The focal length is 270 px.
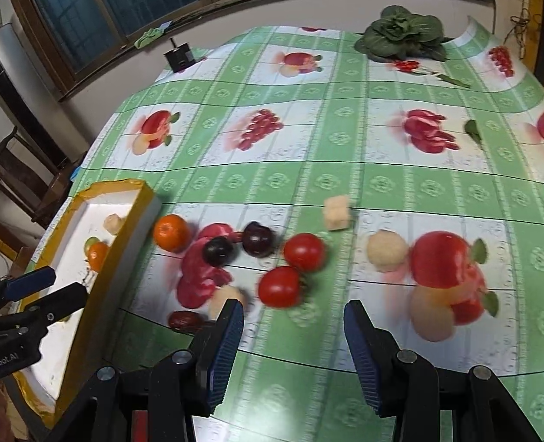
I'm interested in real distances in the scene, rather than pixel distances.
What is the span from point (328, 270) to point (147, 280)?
0.586ft

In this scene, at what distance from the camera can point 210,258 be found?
0.727 ft

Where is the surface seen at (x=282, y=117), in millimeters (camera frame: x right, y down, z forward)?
(13, -141, 345)

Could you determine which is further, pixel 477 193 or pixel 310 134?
pixel 310 134

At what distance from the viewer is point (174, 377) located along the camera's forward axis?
0.064 metres

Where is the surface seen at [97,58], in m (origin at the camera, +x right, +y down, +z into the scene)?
(-1.217, -1.128, 1.292)

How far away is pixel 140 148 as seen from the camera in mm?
385

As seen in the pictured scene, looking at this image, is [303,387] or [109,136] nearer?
[303,387]

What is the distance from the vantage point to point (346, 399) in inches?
5.59

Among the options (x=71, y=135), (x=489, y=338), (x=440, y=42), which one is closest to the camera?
(x=489, y=338)

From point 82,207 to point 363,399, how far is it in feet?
1.480

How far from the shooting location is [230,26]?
3.462ft

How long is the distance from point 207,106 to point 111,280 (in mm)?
307

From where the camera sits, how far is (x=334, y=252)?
209mm

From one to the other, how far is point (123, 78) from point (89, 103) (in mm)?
418

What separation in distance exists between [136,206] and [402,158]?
283mm

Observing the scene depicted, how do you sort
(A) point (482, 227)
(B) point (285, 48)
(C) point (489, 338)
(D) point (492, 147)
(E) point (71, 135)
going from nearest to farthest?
(C) point (489, 338), (A) point (482, 227), (D) point (492, 147), (B) point (285, 48), (E) point (71, 135)

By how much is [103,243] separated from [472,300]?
1.189 feet

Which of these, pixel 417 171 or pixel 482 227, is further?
pixel 417 171

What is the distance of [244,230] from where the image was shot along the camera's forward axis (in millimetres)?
221

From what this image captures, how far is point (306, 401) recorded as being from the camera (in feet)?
0.488

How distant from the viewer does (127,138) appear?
1.314 feet

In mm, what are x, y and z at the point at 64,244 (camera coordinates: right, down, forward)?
(-325, 29, 322)
